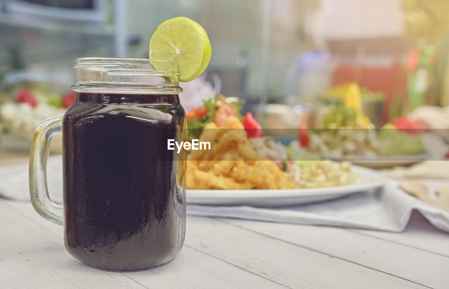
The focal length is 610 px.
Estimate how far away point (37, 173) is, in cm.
41.5
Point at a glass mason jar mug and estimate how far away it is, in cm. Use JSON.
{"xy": [118, 165], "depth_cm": 38.1}
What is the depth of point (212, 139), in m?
0.522
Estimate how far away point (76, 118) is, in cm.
38.9
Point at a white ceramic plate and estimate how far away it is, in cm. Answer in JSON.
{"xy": [285, 195], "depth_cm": 50.0}
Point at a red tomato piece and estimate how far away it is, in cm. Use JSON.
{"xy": [409, 125], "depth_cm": 92.4}
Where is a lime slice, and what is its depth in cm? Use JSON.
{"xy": [181, 47], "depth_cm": 42.4}
